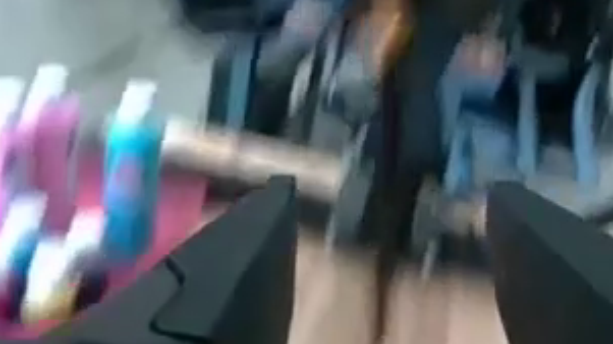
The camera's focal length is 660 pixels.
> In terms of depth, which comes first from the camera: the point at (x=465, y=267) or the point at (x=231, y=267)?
point at (x=231, y=267)
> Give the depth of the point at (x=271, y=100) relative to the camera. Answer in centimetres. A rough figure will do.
237
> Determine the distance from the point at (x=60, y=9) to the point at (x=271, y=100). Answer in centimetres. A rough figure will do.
269
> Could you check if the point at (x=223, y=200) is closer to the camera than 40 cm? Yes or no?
No.
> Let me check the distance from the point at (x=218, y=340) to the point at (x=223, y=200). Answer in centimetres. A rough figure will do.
70
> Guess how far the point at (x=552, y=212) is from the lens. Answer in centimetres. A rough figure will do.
9
